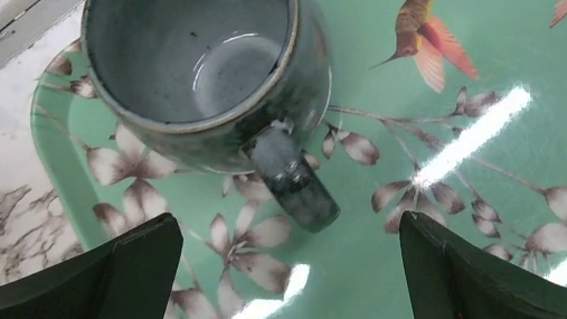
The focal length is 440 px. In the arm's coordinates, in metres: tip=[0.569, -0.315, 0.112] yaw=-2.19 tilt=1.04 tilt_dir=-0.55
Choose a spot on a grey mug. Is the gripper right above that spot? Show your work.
Grey mug: pixel (206, 46)
Where the gripper would land: (292, 222)
Gap right in the picture ≈ -0.057 m
Gap up in the picture ≈ 0.098 m
Picture right, in the arm's axes = (cos(yaw), sin(yaw)) = (cos(-2.19), sin(-2.19)) = (-0.580, -0.814)
Picture up, in the arm's axes = (-sin(yaw), cos(yaw)) = (0.814, -0.580)
Move = gap right * picture right + gap up * picture up = -0.057 * (-0.580, -0.814) + 0.098 * (0.814, -0.580) = (0.113, -0.010) m
Target = tip + move = (0.569, -0.315) + (0.113, -0.010) = (0.682, -0.325) m
Distance to move = sqrt(0.113^2 + (-0.010)^2) = 0.113 m
Lined up (within 0.02 m)? 0.113 >= 0.02, so no
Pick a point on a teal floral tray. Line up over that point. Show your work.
Teal floral tray: pixel (509, 122)
Where the gripper would land: (292, 222)
Gap right in the picture ≈ 0.100 m
Gap up in the picture ≈ 0.051 m
Picture right, in the arm's axes = (cos(yaw), sin(yaw)) = (cos(-2.19), sin(-2.19)) = (-0.580, -0.814)
Picture up, in the arm's axes = (-sin(yaw), cos(yaw)) = (0.814, -0.580)
Move = gap right * picture right + gap up * picture up = 0.100 * (-0.580, -0.814) + 0.051 * (0.814, -0.580) = (-0.016, -0.111) m
Target = tip + move = (0.569, -0.315) + (-0.016, -0.111) = (0.553, -0.426) m
Distance to move = sqrt((-0.016)^2 + (-0.111)^2) = 0.112 m
Already lined up (within 0.02 m)? 0.112 >= 0.02, so no
